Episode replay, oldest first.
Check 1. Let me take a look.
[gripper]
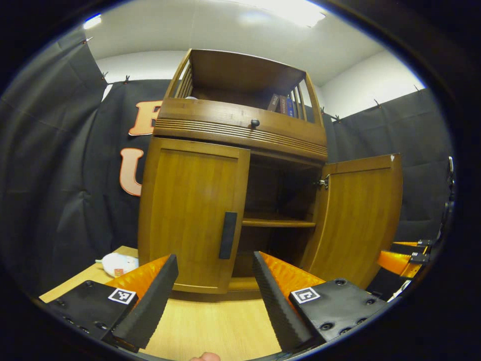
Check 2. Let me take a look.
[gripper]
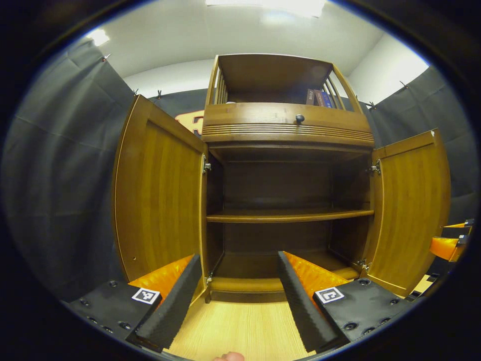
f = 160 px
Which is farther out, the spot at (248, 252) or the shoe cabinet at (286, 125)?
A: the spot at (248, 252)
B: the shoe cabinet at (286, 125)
A

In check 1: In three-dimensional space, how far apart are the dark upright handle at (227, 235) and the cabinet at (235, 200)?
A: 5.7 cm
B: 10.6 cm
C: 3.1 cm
B

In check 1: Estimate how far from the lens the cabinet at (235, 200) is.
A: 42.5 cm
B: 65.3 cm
A

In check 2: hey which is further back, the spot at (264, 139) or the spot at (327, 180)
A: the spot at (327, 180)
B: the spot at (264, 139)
A

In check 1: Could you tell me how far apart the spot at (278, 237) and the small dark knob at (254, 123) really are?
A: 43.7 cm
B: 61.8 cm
B

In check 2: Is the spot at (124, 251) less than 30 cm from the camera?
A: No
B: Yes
B

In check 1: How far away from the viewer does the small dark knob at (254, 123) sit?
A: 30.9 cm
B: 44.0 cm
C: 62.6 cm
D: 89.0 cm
B

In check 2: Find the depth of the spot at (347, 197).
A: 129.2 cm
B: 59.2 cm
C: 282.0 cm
B

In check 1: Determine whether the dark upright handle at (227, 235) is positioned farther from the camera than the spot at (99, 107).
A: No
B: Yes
A

